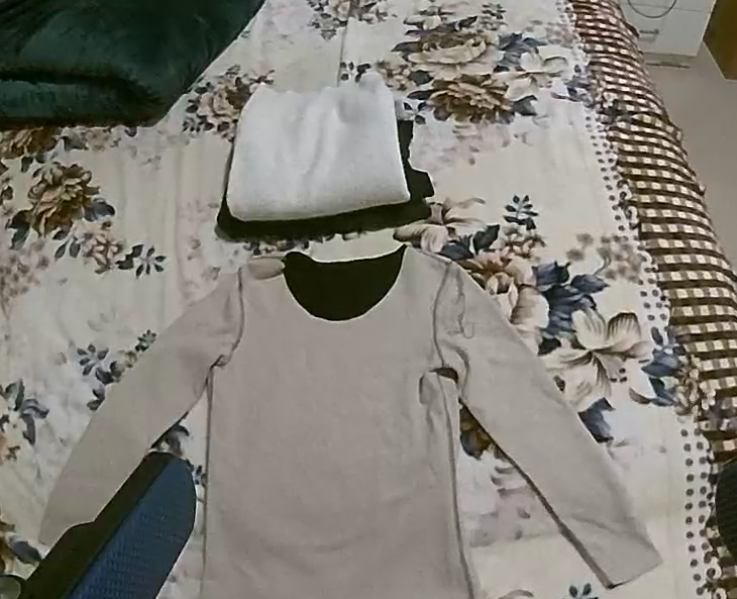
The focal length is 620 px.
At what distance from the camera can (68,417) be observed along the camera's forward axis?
0.748m

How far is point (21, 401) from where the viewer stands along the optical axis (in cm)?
76.1

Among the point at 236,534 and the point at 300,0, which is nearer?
the point at 236,534

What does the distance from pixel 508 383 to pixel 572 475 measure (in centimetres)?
13.4

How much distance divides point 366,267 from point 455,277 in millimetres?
118

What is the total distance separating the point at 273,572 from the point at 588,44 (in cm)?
105.4

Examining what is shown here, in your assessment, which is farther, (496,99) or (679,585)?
(496,99)

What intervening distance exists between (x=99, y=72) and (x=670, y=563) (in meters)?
1.124

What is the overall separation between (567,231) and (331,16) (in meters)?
0.689

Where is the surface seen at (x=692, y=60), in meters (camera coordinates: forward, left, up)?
(1.789, -1.065, 0.807)

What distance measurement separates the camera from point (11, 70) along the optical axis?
3.300 feet

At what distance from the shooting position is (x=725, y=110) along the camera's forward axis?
1.674 meters

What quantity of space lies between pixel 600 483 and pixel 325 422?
0.324m

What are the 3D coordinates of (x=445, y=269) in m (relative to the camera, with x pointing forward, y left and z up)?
(0.818, -0.101, 0.040)

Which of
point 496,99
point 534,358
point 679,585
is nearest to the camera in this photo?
point 679,585

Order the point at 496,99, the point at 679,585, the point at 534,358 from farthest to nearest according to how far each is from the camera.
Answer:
the point at 496,99 > the point at 534,358 > the point at 679,585

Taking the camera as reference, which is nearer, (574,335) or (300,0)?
(574,335)

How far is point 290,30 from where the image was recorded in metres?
1.166

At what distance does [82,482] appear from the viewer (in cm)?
70.9

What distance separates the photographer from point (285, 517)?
2.215 feet

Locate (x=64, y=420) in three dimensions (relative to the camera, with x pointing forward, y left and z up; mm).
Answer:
(745, 404, -159)

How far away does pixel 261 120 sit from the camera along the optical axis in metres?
0.884

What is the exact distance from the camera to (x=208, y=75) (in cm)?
109.6
